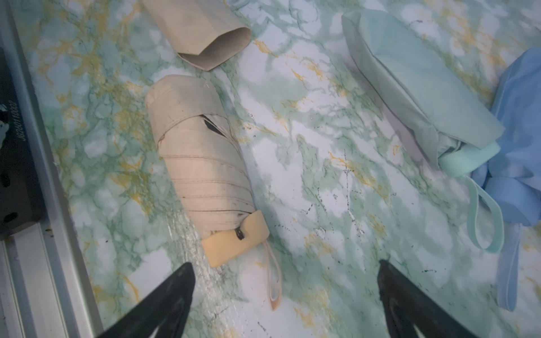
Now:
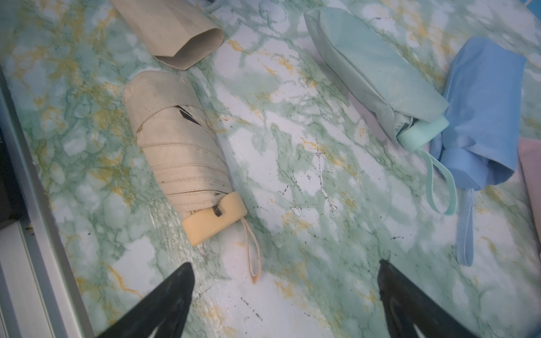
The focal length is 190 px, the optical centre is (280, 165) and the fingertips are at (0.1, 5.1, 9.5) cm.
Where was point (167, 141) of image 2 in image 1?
[190, 154]
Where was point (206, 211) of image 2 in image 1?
[228, 233]
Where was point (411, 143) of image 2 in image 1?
[455, 169]
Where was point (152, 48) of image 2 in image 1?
[176, 44]
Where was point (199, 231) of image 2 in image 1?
[219, 252]
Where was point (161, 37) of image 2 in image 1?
[187, 32]
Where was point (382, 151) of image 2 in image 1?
[417, 172]
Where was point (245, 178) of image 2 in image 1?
[267, 193]
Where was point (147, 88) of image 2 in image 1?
[171, 94]
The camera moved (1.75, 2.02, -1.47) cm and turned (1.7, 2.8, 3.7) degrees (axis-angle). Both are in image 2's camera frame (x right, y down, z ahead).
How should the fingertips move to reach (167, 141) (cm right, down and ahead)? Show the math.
Match in image 1: (190, 154)
Lens distortion: small
With the camera's turn undone = (190, 154) rotated by (-1.7, -2.8, -3.7) degrees = (178, 166)
Parallax in y = 166 - 141 = 25 px
Pixels from centre = 166 - 165 = 1 px
Depth = (focal length * move down - pixels from centre * move ahead) / parallax = (190 * 2.02 - 1 * (-1.47)) / 25 = (383.8 - (-1.47)) / 25 = 385.27 / 25 = 15.4 cm
Right of the camera ~ -9.2 cm
Down from the camera ~ -1.8 cm
From the fingertips = (right, down, depth) - fingertips = (-9.2, -1.8, 15.4) - (0.1, 5.1, 9.5) = (-9.3, -6.9, 5.9) cm
If I closed now, would that point be between the fingertips? no
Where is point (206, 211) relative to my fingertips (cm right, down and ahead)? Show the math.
Match in image 1: (228, 233)
Lens distortion: small
With the camera's turn undone = (228, 233) rotated by (-1.7, -2.8, -3.7) degrees = (222, 244)
Parallax in y = 244 - 211 = 33 px
Pixels from centre = 244 - 165 = 79 px
Depth = (focal length * move down - pixels from centre * move ahead) / parallax = (190 * 2.02 - 79 * (-1.47)) / 33 = (383.8 - (-116.13)) / 33 = 499.93 / 33 = 15.1 cm
Right of the camera ~ -5.9 cm
Down from the camera ~ 3.5 cm
From the fingertips = (right, down, depth) - fingertips = (-5.9, 3.5, 15.1) - (0.1, 5.1, 9.5) = (-6.0, -1.6, 5.6) cm
If I closed now, would that point be between the fingertips? no
